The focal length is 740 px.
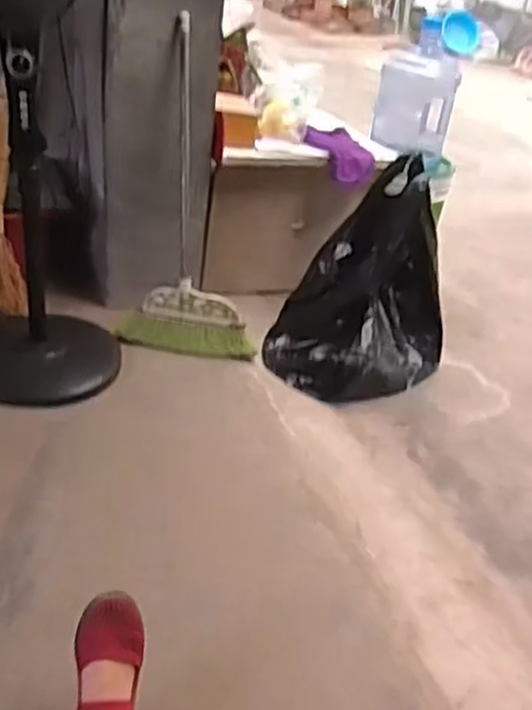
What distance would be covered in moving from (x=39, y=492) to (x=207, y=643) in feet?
1.658

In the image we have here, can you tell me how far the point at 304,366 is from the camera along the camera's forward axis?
1.928 meters

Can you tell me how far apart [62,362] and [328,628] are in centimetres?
97.4

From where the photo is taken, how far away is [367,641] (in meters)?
1.196

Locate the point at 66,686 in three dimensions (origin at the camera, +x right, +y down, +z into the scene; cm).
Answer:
(-29.7, 49.5, 106.2)

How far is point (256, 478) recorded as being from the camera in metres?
1.564

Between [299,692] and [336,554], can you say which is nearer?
[299,692]

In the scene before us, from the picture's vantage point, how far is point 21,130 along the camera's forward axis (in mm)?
1516

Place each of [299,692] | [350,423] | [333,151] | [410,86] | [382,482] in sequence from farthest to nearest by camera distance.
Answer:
[410,86]
[333,151]
[350,423]
[382,482]
[299,692]

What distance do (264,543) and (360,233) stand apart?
0.893 metres

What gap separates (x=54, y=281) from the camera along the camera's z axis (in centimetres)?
200.8

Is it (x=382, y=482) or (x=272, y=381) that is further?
(x=272, y=381)

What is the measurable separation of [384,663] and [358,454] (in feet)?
2.026

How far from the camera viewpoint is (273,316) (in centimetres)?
218.2

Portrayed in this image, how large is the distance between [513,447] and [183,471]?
0.804m

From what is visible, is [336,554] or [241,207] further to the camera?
[241,207]

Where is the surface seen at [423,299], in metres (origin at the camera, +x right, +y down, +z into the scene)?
(0.425, -0.148, 2.011)

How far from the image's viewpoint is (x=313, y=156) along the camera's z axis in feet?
7.145

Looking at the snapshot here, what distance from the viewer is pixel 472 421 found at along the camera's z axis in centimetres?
184.9

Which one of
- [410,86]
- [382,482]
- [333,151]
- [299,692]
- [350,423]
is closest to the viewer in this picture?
[299,692]

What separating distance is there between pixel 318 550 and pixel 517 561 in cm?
42.3

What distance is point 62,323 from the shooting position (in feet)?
6.032

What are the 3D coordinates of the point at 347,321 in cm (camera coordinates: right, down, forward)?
(21.4, -8.5, 194.5)
